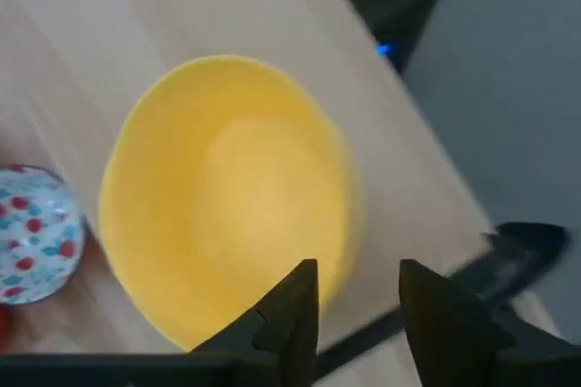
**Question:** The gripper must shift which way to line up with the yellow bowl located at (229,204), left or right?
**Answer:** Left.

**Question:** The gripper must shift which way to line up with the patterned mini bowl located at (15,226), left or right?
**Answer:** Left.

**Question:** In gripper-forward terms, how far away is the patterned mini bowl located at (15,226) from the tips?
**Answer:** 23.7 cm.

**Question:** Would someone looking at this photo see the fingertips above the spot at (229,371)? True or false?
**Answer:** True.

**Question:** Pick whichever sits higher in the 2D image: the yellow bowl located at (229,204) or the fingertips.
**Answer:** The yellow bowl located at (229,204).

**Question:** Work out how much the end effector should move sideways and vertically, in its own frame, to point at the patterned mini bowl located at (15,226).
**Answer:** 30.8 cm to the left, 8.7 cm down.

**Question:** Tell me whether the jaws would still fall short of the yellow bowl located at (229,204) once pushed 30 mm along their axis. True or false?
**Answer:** True.

